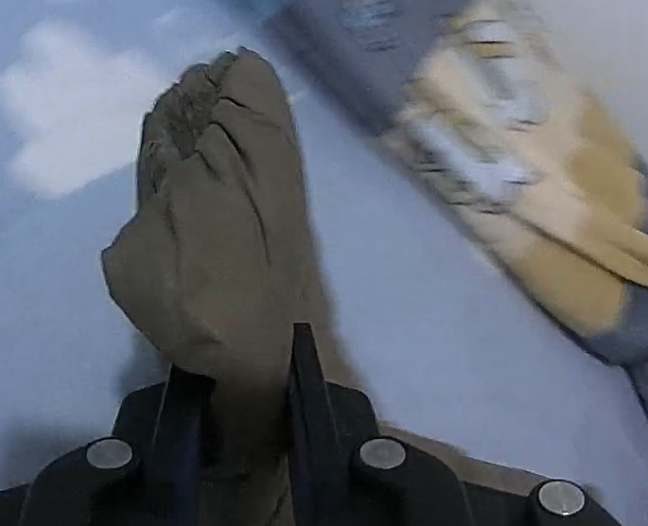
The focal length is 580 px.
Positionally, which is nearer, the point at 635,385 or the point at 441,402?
the point at 441,402

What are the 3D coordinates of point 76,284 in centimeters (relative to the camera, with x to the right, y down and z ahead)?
(-10.7, 1.1, 23.6)

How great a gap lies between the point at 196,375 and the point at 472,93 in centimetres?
42.5

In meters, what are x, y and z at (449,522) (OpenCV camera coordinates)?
(0.017, 0.033, 0.068)

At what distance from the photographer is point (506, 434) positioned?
381 millimetres

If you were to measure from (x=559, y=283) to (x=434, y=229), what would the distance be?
5.04 inches

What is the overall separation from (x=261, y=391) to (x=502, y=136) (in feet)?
1.385

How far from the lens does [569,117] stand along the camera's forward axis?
1.796 feet

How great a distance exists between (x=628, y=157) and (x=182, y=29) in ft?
1.715

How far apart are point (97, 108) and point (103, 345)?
144 mm

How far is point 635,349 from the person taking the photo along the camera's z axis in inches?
19.95

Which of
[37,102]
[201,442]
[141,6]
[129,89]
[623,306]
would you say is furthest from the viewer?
[623,306]

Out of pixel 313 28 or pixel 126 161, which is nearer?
pixel 126 161

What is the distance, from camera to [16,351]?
7.95 inches

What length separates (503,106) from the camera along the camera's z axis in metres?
0.479

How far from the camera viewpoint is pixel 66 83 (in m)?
0.292

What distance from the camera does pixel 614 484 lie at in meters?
0.444

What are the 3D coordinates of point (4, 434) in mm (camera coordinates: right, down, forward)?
(-113, 66, 182)

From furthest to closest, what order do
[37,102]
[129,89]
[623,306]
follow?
[623,306] → [129,89] → [37,102]

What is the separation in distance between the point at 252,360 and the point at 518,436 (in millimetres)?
350

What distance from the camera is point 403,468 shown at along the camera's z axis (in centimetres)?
7.8

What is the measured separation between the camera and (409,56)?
43.3 centimetres

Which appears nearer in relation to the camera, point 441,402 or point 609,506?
point 441,402
